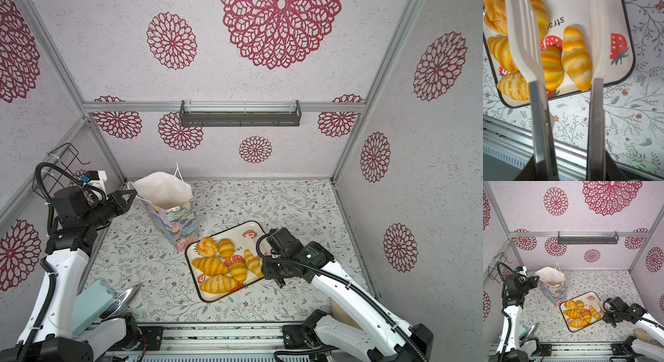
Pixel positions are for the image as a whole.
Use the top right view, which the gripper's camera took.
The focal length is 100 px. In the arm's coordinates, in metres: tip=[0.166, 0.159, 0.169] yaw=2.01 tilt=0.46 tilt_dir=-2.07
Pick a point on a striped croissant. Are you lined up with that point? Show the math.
Striped croissant: pixel (575, 57)
Going straight down, the gripper lands at: (588, 103)
Gap right in the picture ≈ -0.021 m
Gap up in the picture ≈ 0.095 m
Picture right, in the arm's axes = (cos(yaw), sin(yaw)) = (cos(2.01), sin(2.01)) = (-0.425, 0.905)
Picture up, in the arm's axes = (-sin(yaw), cos(yaw)) = (-0.905, -0.425)
Move = gap right × picture right + gap up × picture up = -0.021 × (-0.425, 0.905) + 0.095 × (-0.905, -0.425) = (-0.077, -0.059) m
Goal = tip + move = (0.166, 0.159) + (-0.077, -0.059) = (0.089, 0.100) m
Distance to move = √((-0.077)² + (-0.059)²) = 0.097 m
Lined up (within 0.02 m)? 0.097 ≥ 0.02, so no
